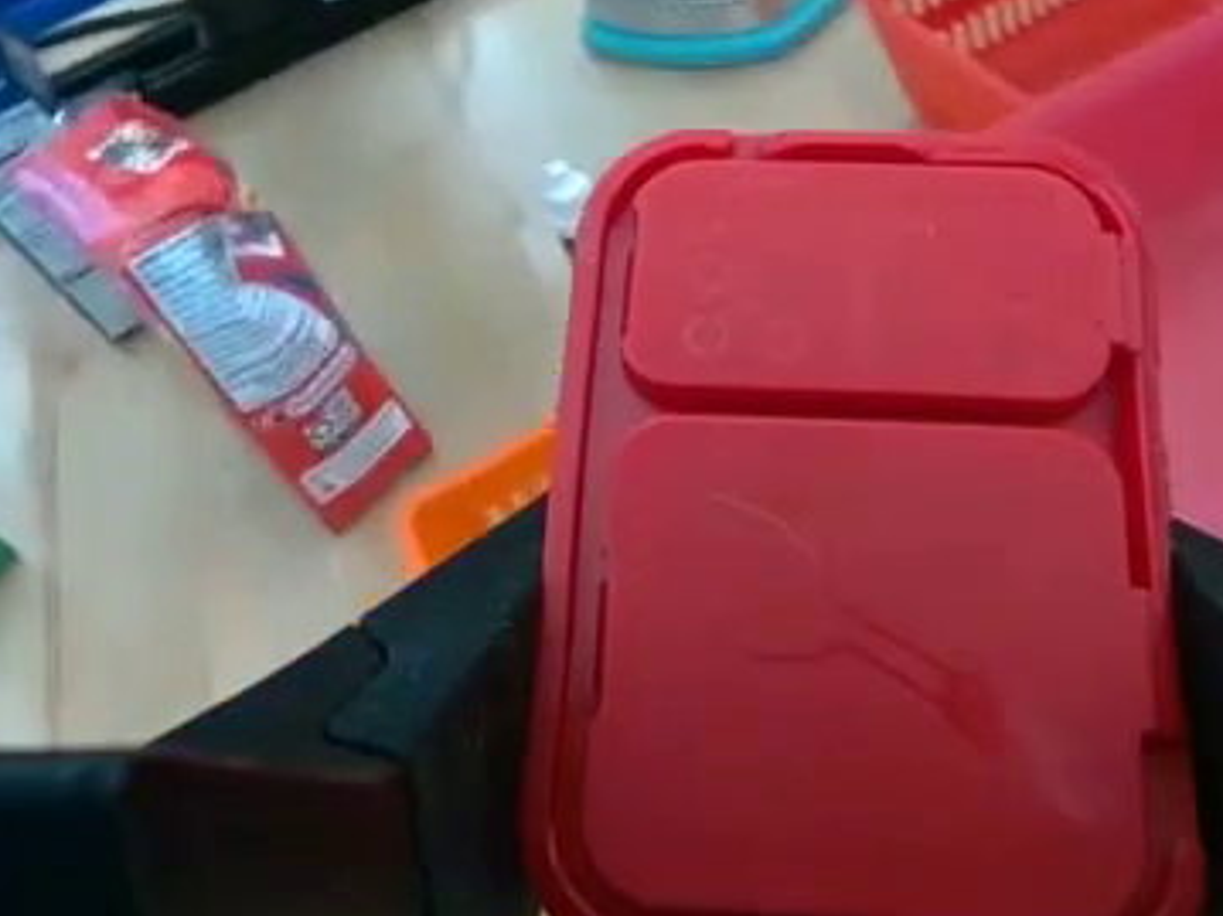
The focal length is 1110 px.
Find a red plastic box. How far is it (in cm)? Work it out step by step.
Pixel: (860, 757)
Edges: (550, 539), (1166, 539)
Span in the image = 1166 - 550 = 616 px
True span ≈ 4.7 cm
Distance from the camera = focal length · true span / span in the image = 1110 · 4.7 / 616 = 8.5 cm
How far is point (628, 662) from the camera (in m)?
0.08
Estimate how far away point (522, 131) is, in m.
0.46
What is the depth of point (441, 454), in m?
0.35
